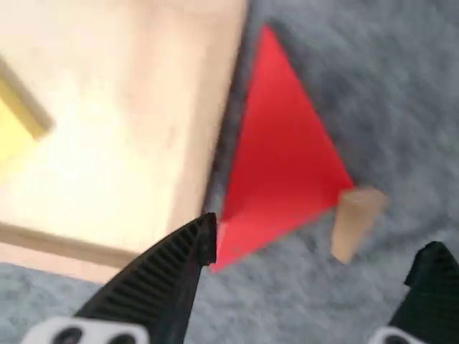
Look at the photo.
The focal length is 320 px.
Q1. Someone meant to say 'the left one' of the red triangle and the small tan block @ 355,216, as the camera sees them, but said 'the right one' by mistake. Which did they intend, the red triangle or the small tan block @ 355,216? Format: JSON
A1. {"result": "the red triangle"}

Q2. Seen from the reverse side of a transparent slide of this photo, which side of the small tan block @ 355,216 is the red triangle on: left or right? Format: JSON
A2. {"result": "right"}

